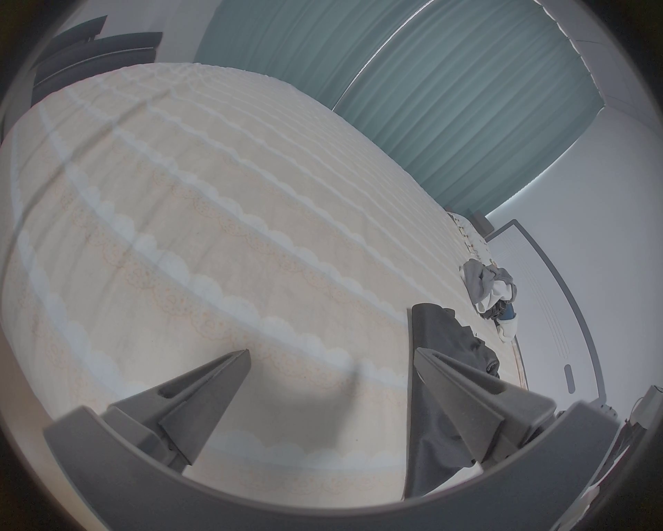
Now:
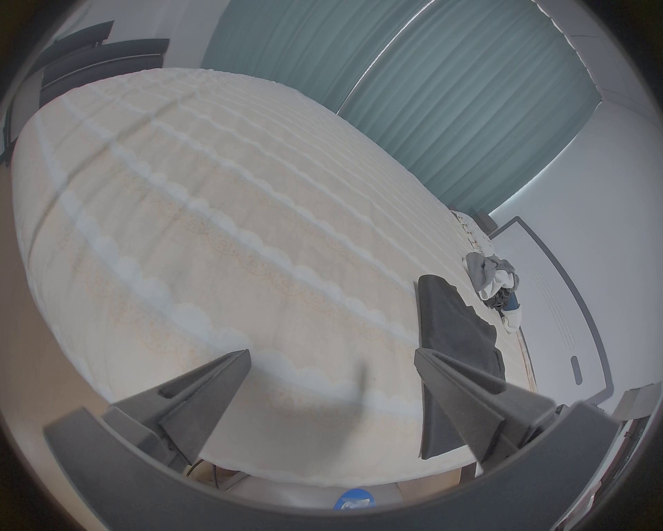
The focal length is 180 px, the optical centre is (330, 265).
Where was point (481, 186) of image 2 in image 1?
[478, 187]
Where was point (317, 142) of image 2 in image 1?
[306, 142]
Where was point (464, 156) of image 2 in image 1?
[462, 157]
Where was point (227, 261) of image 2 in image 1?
[176, 324]
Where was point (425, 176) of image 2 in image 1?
[423, 175]
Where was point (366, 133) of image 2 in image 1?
[362, 131]
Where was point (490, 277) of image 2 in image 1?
[488, 289]
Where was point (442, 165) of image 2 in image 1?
[440, 165]
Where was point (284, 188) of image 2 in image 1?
[257, 207]
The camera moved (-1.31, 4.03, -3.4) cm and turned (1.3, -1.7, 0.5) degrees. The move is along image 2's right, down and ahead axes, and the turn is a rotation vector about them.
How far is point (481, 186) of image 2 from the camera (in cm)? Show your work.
In image 1: (478, 187)
Lens distortion: too large to triangulate
Depth ≈ 128.3 cm
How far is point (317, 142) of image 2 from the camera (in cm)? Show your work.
In image 1: (306, 142)
Lens distortion: too large to triangulate
Depth ≈ 37.0 cm
